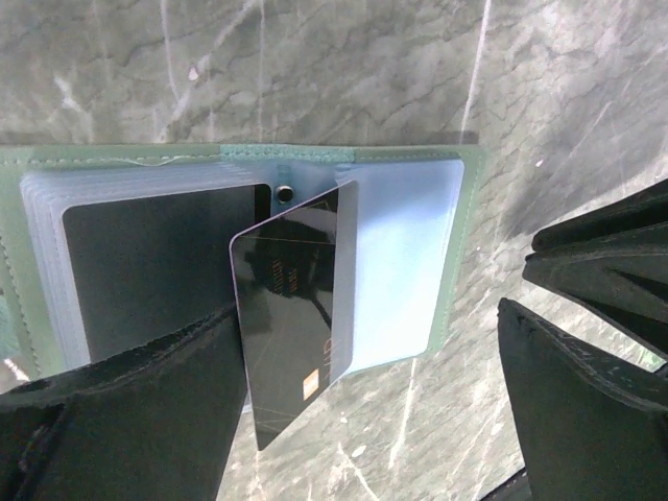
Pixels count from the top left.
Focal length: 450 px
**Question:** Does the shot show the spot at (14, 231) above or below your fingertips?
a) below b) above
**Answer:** b

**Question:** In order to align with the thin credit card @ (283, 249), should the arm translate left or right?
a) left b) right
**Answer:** a

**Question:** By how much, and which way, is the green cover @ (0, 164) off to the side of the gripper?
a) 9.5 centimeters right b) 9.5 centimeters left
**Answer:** b

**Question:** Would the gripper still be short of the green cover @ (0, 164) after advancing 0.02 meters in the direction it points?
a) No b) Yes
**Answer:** a

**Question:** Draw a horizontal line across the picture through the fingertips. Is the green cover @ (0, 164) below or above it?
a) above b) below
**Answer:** a

